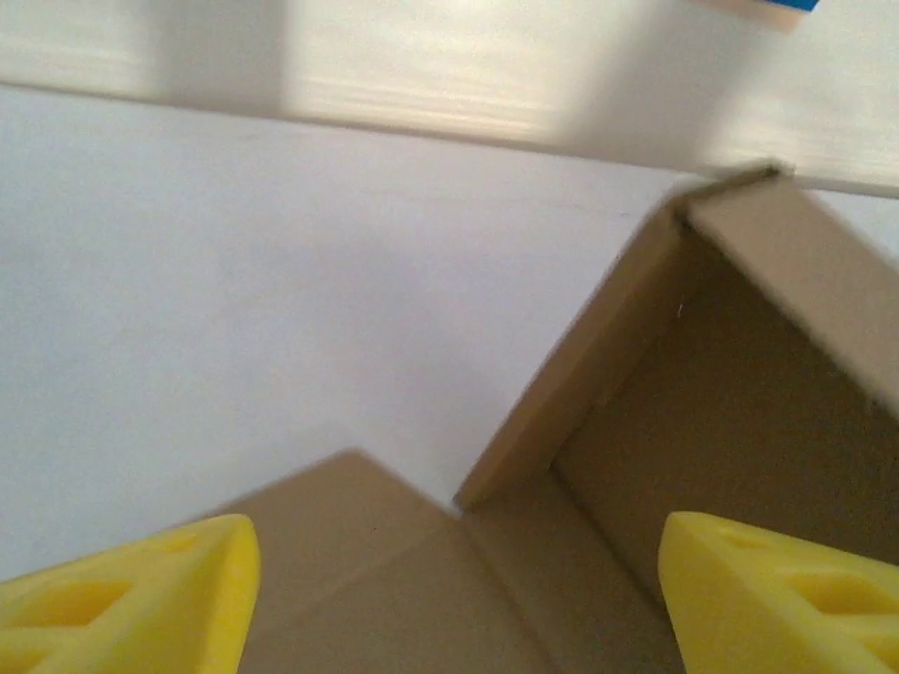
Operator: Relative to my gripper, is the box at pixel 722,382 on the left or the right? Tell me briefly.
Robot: Horizontally, the box at pixel 722,382 is offset from the gripper to the right.
